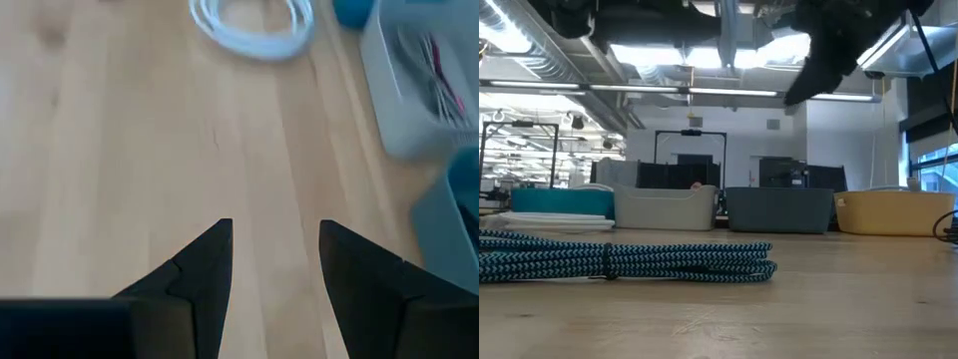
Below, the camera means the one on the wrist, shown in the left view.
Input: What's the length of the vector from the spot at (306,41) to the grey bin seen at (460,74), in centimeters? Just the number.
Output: 19.2
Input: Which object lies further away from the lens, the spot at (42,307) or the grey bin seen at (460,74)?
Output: grey bin seen at (460,74)
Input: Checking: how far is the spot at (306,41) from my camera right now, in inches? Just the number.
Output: 15.4
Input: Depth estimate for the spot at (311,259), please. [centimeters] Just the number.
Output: 29.0
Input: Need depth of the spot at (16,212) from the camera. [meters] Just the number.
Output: 0.296
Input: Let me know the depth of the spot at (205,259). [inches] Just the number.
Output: 3.0
